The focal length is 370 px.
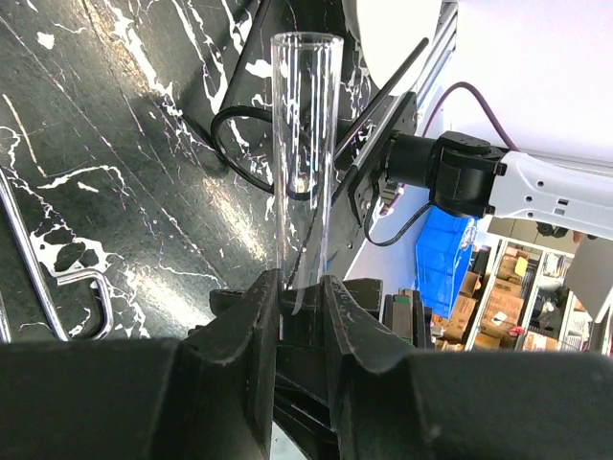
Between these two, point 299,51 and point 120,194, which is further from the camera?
point 120,194

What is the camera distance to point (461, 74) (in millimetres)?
696

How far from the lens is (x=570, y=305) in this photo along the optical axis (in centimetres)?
360.0

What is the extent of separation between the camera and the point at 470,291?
12.454 ft

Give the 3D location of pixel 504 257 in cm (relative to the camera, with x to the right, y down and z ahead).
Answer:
(206.2, 24.9, 389.5)

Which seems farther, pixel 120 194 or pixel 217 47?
pixel 217 47

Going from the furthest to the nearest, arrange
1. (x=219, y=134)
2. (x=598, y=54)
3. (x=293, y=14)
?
(x=598, y=54) → (x=293, y=14) → (x=219, y=134)

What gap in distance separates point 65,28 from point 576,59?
2.322ft

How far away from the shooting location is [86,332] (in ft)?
0.670

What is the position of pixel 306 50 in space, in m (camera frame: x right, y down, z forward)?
(0.000, -0.049, 0.099)

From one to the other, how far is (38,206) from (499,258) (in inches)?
169.16

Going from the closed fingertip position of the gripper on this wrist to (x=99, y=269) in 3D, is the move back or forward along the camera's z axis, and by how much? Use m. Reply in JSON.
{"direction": "forward", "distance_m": 0.051}

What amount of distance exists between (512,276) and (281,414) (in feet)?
13.865

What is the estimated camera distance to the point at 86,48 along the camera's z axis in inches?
6.54

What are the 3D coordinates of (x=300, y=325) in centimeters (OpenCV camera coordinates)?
(-0.3, 3.9, 16.1)

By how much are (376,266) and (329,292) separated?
1.662 feet

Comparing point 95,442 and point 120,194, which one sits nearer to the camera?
point 95,442

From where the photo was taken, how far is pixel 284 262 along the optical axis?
0.145 m

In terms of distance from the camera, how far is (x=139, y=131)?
19.9 centimetres

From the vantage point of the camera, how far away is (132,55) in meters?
0.184

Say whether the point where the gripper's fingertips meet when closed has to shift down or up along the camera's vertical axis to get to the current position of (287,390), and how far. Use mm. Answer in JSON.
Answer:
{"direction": "down", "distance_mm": 47}

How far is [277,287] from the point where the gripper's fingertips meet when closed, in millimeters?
21

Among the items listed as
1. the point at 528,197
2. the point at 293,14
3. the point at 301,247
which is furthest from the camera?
the point at 528,197

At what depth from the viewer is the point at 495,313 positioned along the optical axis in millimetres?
3712

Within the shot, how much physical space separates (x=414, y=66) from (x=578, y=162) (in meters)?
0.545

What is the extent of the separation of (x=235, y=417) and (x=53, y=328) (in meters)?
0.174

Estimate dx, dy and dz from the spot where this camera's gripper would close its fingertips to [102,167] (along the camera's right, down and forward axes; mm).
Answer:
(-102, -53, 38)
